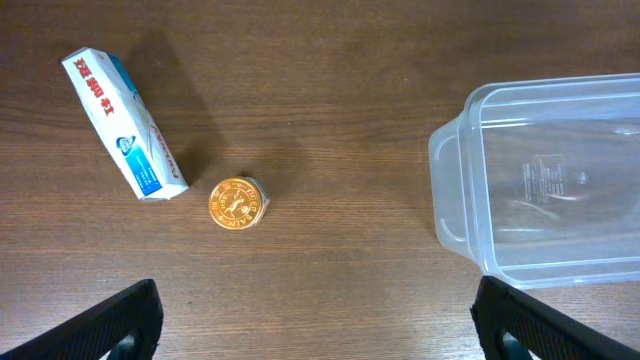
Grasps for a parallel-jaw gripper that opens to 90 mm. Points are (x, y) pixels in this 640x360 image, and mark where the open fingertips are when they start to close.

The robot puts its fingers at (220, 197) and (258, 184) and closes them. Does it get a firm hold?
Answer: No

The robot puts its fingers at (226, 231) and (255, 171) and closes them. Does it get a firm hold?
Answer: Yes

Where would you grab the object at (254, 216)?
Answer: [[242, 167], [243, 239]]

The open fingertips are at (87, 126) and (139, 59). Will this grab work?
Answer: Yes

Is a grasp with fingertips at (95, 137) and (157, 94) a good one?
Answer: Yes

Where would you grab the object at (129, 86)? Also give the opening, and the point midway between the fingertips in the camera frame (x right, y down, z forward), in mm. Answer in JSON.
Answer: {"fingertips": [[97, 160], [180, 115]], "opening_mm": 77, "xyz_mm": [-153, -37, 271]}

